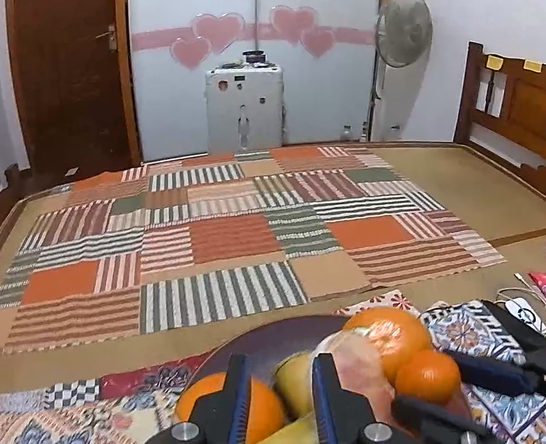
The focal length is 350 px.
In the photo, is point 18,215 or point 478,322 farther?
point 18,215

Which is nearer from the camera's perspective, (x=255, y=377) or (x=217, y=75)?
(x=255, y=377)

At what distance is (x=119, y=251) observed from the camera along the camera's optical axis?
0.724m

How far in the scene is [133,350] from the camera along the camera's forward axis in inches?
19.39

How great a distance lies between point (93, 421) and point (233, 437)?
0.202 meters

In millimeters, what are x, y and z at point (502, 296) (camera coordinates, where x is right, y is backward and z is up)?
(460, -585, -133)

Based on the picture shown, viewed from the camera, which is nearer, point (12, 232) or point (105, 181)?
point (12, 232)

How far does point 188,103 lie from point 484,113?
1520mm

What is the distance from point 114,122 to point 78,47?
650mm

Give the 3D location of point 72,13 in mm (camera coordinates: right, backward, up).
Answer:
(-1356, -1815, 1493)

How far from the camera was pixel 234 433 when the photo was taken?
75 mm

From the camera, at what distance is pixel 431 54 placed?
1.618 metres

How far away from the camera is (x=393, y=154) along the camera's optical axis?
1282 mm

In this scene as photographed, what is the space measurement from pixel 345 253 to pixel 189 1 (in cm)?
166.9

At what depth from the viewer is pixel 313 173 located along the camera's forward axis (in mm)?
1078

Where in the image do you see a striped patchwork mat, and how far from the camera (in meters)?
[226,251], 0.717 meters

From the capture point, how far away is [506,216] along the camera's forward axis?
0.888m

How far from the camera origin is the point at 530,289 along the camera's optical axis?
1.970ft
